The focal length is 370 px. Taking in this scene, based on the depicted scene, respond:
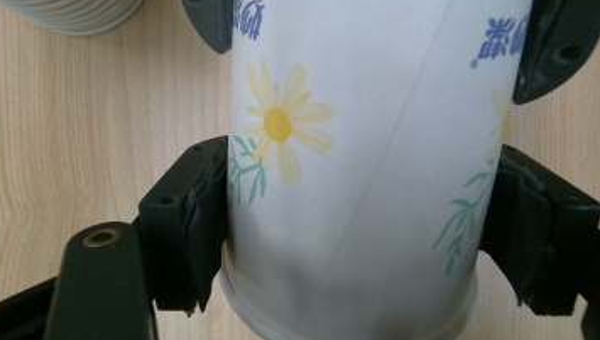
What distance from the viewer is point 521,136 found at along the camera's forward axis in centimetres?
18.0

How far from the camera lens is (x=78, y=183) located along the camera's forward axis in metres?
0.185

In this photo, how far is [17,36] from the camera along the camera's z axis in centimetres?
18.3

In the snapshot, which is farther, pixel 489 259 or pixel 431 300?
pixel 489 259

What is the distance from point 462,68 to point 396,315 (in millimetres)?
42

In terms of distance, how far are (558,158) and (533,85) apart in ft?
0.488

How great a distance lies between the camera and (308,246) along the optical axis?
0.061 meters

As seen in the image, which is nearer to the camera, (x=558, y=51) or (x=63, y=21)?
(x=558, y=51)

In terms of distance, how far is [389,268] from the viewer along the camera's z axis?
60 millimetres

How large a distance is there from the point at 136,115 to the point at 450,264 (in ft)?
0.544

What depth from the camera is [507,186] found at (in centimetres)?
7.6

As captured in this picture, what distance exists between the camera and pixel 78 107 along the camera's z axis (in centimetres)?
18.3

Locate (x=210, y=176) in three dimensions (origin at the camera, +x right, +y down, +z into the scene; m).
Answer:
(-0.019, 0.001, 0.079)

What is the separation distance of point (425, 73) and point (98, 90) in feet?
0.585

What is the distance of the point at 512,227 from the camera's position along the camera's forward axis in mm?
73

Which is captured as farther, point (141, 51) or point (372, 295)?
point (141, 51)

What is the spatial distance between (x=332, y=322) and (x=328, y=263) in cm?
1.2

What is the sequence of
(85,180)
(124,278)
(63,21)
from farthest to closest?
(85,180), (63,21), (124,278)

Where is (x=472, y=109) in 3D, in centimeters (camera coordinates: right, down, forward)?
(2.6, -0.9, 5.5)

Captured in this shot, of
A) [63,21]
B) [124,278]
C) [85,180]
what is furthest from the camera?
[85,180]

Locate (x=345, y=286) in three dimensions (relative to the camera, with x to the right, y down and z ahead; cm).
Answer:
(0.8, 1.9, 6.2)

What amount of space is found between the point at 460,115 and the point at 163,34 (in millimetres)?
167

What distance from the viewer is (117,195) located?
18.5 centimetres
